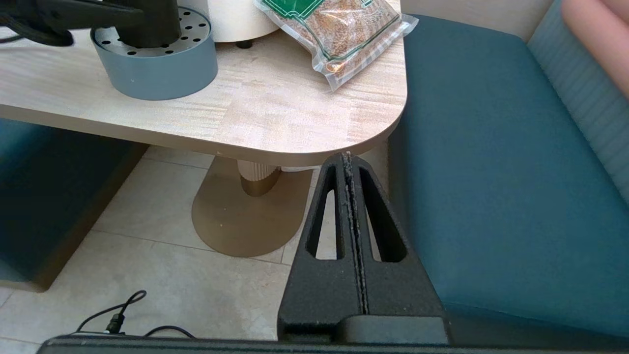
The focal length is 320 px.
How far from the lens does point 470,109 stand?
2.970ft

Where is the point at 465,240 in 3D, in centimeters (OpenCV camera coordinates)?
(30.3, 12.5, 62.6)

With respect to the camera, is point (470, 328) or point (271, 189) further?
point (271, 189)

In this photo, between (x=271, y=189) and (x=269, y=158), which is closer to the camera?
(x=269, y=158)

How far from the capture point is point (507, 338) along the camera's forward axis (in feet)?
2.06

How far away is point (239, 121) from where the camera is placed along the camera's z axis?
328 millimetres

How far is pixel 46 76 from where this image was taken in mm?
347

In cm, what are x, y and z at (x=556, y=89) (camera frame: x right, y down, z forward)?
(86.0, -31.6, 109.8)

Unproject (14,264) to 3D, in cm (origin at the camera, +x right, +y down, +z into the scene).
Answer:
(-71.1, 20.5, 73.7)

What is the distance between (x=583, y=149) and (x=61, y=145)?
1.38 metres

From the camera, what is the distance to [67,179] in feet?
2.71

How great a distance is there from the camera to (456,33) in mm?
1206

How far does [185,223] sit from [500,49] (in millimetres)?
1292

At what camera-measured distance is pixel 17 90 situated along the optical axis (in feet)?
1.08

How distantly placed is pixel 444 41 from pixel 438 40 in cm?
2.3

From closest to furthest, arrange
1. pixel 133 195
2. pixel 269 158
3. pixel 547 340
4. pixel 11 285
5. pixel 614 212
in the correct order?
pixel 269 158 < pixel 547 340 < pixel 614 212 < pixel 11 285 < pixel 133 195

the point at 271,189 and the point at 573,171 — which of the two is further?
the point at 271,189

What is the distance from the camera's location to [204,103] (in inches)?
13.41

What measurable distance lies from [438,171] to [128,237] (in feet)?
3.07

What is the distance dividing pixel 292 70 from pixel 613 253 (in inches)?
29.97

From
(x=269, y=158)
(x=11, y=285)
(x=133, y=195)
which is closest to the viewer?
(x=269, y=158)

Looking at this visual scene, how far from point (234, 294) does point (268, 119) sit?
73.1cm

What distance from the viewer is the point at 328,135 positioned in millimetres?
327
